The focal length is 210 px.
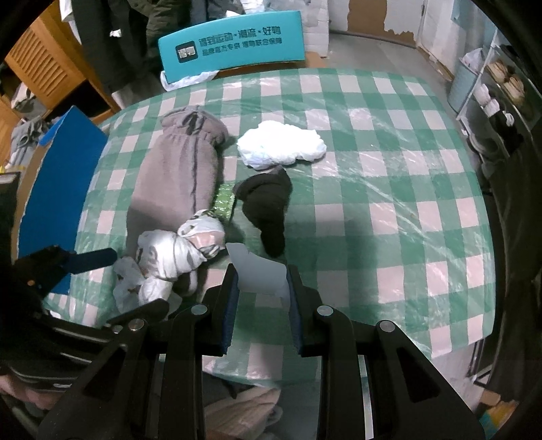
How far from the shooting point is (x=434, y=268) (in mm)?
157

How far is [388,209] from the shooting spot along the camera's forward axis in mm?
193

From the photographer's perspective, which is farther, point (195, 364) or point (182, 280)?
point (182, 280)

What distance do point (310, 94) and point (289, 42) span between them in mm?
237

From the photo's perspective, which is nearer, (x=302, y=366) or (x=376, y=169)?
(x=302, y=366)

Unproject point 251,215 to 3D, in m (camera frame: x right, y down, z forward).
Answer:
(-0.010, -0.003, 0.192)

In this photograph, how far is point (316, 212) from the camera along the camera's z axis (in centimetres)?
21.0

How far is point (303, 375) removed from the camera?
0.433 feet

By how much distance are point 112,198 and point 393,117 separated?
1.368ft

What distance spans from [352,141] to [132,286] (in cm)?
28.1

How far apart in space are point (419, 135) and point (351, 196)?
14.4cm

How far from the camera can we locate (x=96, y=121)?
0.679 m

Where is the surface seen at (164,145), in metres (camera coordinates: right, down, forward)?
(-0.111, -0.084, 0.208)

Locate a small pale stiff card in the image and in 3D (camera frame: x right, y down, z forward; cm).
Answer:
(259, 272), at (-0.2, 3.0, 11.3)

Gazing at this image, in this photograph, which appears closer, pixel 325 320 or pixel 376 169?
pixel 325 320

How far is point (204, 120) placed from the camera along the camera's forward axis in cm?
20.8

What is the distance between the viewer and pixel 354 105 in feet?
0.781

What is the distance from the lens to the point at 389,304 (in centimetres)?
15.7

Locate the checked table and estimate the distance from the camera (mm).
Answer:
(390, 217), 190 mm
